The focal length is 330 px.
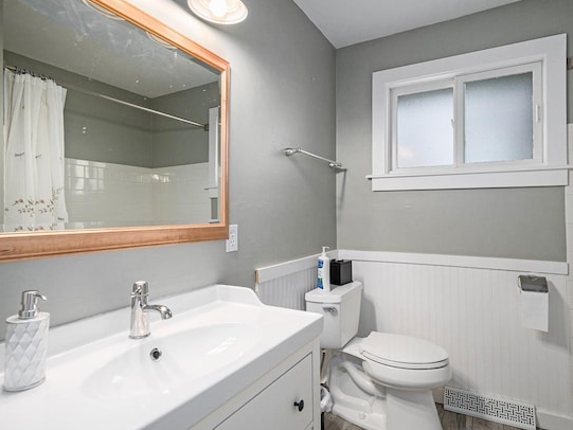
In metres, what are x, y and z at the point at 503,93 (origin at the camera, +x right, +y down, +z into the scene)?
(1.35, -0.75, 1.95)

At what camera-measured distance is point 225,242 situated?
1.39m

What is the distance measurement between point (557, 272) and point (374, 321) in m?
1.09

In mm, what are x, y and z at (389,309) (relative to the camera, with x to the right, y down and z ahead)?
(690, 634, 2150)

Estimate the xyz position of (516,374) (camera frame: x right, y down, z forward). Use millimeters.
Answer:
(1296, 898, 1773)

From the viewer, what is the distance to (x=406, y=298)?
2098mm

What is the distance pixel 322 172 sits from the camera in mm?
2185

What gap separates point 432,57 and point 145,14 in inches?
69.3

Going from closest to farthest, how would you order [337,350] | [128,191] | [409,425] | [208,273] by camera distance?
1. [128,191]
2. [208,273]
3. [409,425]
4. [337,350]

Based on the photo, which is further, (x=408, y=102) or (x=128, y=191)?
(x=408, y=102)

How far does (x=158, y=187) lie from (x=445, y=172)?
5.57ft

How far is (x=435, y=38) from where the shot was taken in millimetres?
2067

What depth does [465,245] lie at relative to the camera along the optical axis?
6.39 feet

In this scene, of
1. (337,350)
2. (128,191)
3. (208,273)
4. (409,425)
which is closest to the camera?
(128,191)

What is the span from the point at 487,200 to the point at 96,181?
1978 mm

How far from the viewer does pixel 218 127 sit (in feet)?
4.44

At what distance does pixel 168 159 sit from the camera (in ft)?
3.83

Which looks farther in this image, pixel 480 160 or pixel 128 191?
pixel 480 160

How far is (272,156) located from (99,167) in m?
0.87

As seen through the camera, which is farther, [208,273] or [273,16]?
[273,16]

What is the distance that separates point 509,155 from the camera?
191 cm

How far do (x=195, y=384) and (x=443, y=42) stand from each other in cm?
233

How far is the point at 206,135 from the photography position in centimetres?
131
